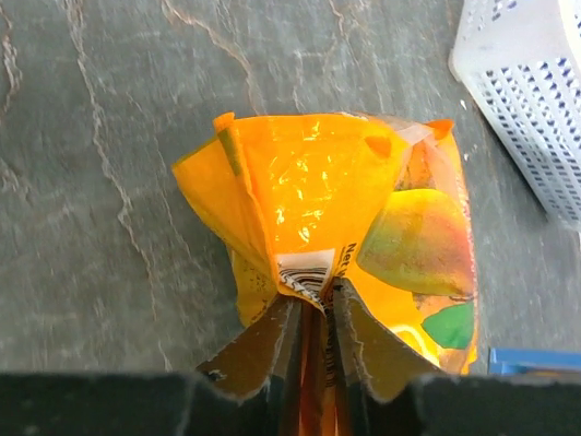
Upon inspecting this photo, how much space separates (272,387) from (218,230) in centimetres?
7.2

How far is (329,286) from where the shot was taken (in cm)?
13.1

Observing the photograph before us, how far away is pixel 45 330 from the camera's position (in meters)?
0.160

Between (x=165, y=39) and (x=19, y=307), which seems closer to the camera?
(x=19, y=307)

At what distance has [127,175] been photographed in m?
0.187

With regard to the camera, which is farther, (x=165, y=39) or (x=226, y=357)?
(x=165, y=39)

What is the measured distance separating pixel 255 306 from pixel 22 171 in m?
0.089

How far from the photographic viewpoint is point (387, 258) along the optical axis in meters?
0.159

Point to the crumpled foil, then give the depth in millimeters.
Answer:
(319, 298), 123 millimeters

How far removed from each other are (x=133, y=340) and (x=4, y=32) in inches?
4.50

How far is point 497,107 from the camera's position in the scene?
1.293 ft

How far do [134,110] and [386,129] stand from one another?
0.105 m

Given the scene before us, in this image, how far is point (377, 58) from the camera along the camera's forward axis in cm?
31.9

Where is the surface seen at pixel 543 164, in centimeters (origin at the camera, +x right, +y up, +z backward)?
(23.7, 5.0, -42.7)

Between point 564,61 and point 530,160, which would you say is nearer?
point 564,61

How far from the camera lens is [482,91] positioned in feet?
1.270

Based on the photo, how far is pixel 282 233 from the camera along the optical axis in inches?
4.87

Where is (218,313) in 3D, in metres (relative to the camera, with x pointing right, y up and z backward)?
(-0.031, -0.041, -0.206)
